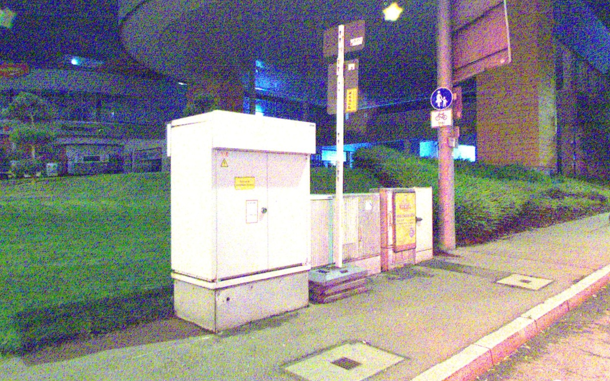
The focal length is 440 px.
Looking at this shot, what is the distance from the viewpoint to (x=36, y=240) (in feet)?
17.8

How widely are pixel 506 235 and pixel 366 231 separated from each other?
5879 mm

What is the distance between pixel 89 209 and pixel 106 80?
45482mm

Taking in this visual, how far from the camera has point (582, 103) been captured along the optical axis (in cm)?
3697

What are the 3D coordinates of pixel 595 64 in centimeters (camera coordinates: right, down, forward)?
(2621, -1105, 4252)

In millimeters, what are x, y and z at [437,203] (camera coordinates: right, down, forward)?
(2730, 262, 9563)

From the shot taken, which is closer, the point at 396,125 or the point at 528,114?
the point at 528,114

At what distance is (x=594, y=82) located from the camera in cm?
4253

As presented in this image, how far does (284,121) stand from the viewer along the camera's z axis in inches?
171

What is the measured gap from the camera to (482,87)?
26.9m

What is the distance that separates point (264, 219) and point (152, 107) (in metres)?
50.8

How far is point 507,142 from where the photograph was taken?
2614 centimetres

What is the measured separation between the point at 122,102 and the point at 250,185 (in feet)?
199

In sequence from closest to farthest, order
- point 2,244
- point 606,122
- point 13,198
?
point 2,244, point 13,198, point 606,122

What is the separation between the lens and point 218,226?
152 inches

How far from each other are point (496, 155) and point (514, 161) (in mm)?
994

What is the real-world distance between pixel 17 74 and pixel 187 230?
51.3m

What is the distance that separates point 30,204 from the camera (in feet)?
22.8

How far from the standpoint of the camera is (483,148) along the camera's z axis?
27.0 meters

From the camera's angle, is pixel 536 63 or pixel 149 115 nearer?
pixel 536 63

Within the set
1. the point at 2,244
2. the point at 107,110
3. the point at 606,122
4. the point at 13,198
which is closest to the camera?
the point at 2,244

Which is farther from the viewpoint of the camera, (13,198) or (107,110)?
(107,110)

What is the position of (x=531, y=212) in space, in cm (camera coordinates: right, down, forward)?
(696, 65, 1446)
